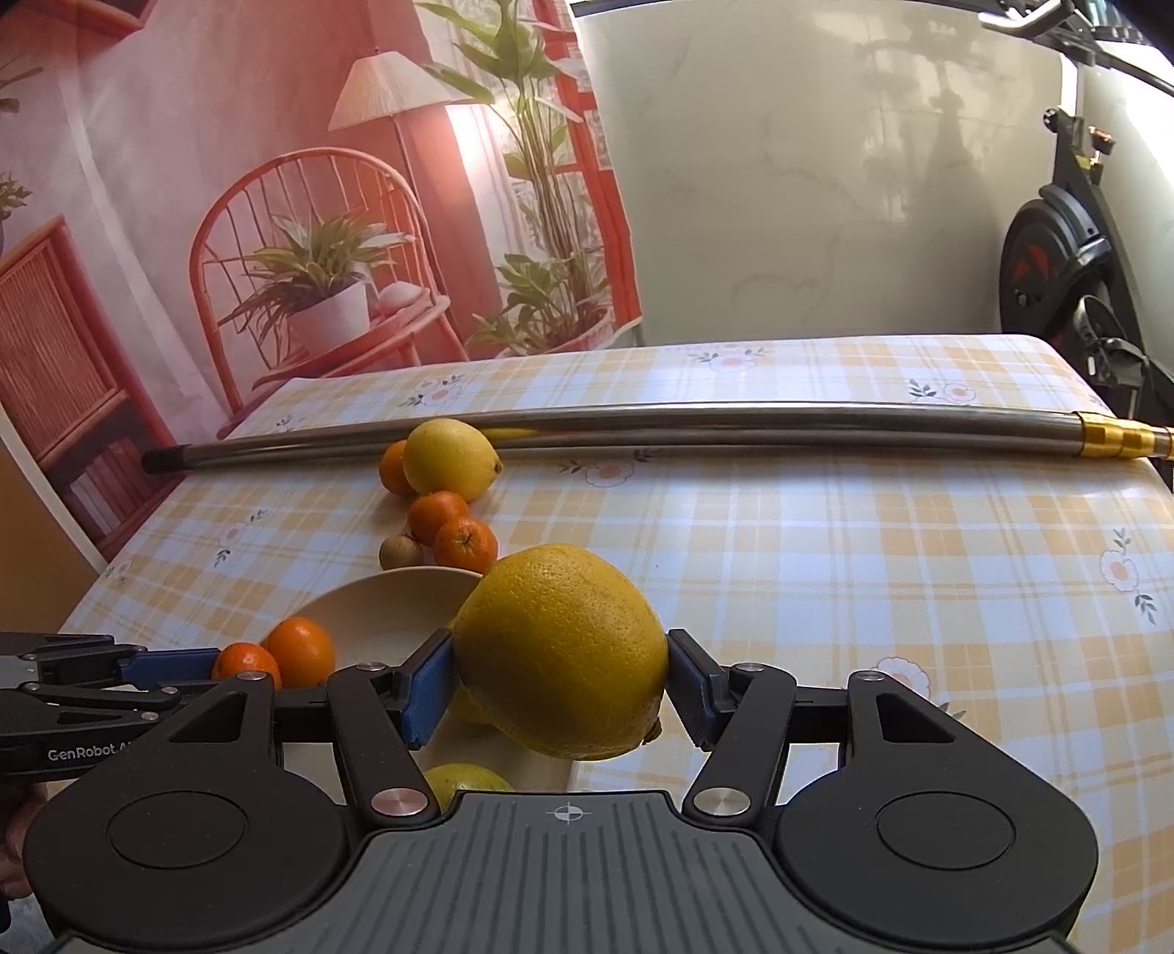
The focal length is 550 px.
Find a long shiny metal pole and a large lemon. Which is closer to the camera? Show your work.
Long shiny metal pole: at (764, 422), depth ≈ 31.6 cm
Large lemon: at (560, 647), depth ≈ 11.3 cm
Comparison: 11.3 < 31.6
Answer: large lemon
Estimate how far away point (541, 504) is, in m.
0.342
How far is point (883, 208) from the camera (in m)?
1.009
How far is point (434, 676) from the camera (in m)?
0.109
